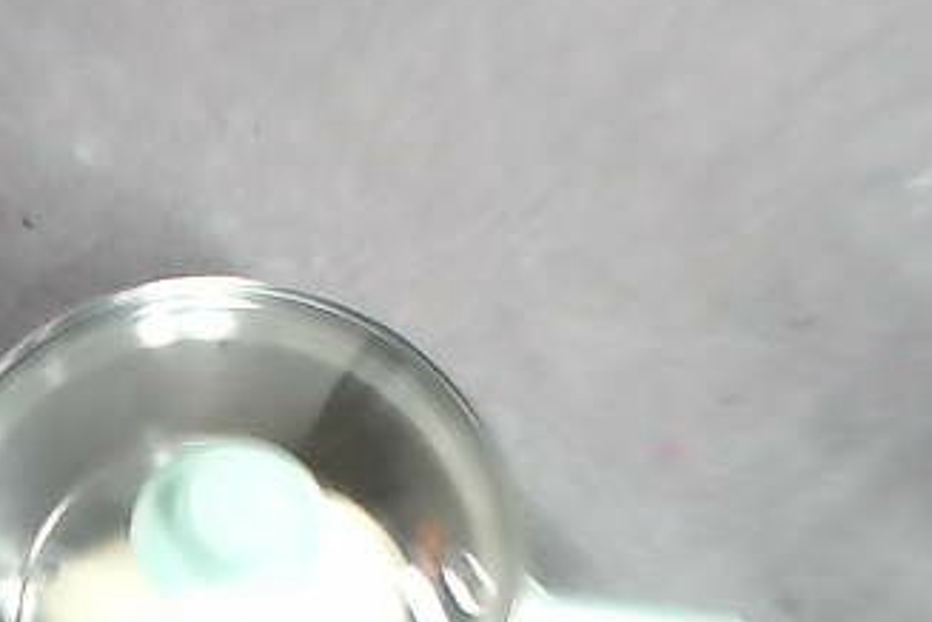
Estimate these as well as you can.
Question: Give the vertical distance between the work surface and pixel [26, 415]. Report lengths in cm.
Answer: 14.5

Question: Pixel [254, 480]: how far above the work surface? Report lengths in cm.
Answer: 18.8

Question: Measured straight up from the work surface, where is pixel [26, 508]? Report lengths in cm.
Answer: 12.9

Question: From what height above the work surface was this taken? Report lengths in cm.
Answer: 46.5

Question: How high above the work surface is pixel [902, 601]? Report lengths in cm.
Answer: 0.0

